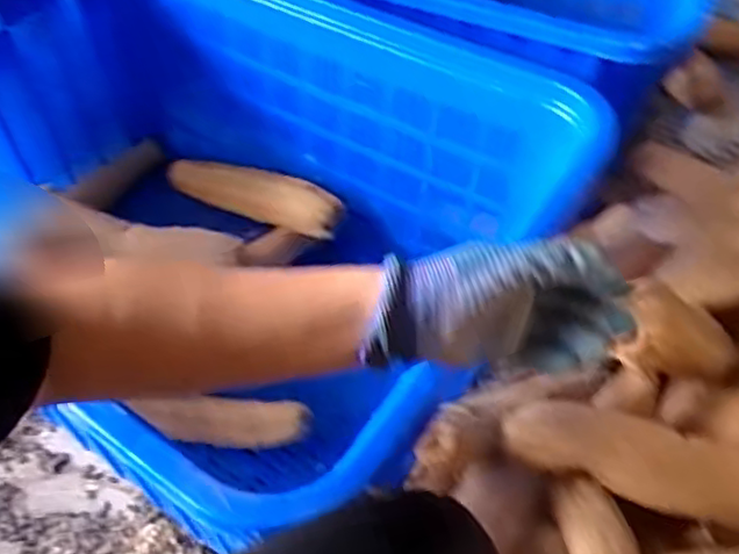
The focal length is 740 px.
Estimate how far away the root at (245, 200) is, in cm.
110.2
